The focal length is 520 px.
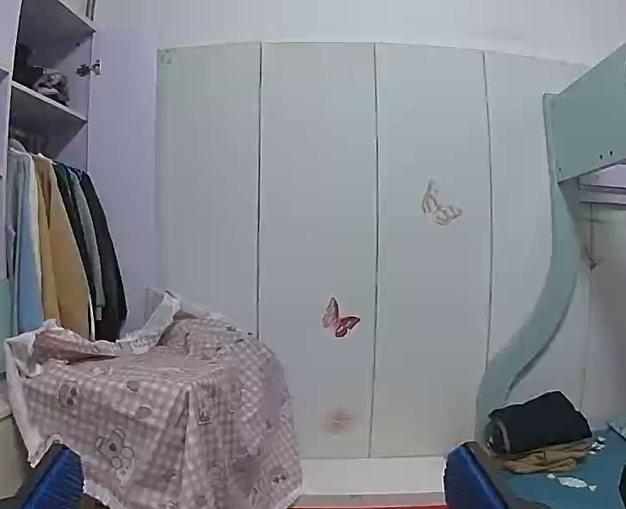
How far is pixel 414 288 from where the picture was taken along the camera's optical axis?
5.787ft

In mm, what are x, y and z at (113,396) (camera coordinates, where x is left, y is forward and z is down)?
(422, 1027, 297)

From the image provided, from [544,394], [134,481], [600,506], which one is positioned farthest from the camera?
[544,394]

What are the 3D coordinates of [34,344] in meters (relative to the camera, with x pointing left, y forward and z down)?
(0.639, 1.072, 0.197)

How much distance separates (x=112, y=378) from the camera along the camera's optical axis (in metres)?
1.07

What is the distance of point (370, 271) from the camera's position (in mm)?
1771

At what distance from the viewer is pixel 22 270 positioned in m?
1.22

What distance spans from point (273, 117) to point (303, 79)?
17.6 cm

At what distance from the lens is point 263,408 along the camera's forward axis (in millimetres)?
1434

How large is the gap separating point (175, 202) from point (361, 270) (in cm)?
68.8

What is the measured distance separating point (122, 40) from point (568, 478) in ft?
6.92

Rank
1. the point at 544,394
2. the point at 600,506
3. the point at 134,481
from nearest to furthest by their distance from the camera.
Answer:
the point at 134,481 → the point at 600,506 → the point at 544,394

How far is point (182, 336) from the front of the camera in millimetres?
1620

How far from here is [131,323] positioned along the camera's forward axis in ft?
5.62

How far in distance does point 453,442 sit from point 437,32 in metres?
1.49

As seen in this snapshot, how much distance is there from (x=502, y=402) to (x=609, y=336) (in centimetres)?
49.2

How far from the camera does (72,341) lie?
119.6 centimetres

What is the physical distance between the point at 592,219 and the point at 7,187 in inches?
74.93

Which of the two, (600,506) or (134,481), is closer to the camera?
(134,481)

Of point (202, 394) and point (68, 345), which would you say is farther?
point (68, 345)

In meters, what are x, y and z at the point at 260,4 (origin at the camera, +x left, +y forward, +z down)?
(0.180, 1.819, -0.950)

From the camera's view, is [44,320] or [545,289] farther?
[545,289]

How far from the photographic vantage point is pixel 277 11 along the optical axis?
1815 millimetres
